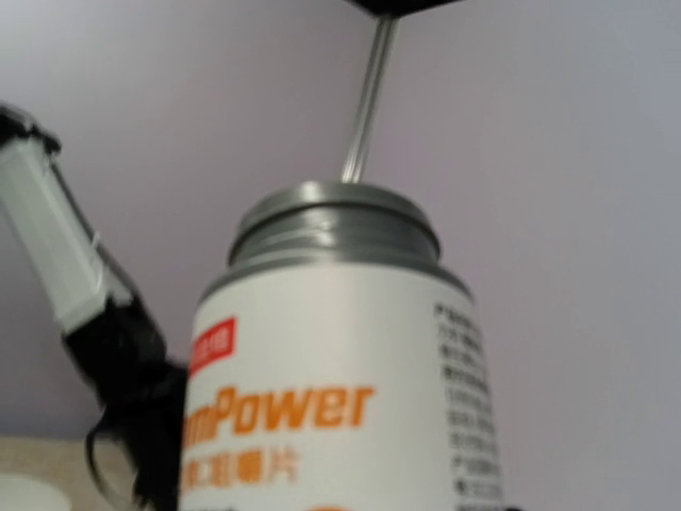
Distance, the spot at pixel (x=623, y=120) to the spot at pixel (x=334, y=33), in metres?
~0.618 m
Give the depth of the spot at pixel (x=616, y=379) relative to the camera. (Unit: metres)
~0.639 m
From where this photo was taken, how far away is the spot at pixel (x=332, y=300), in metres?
~0.073 m
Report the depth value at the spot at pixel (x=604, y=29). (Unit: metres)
~0.741 m
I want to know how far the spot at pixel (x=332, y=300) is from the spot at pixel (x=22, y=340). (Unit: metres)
~0.855 m
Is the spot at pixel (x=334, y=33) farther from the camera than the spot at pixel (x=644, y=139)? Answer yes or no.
yes
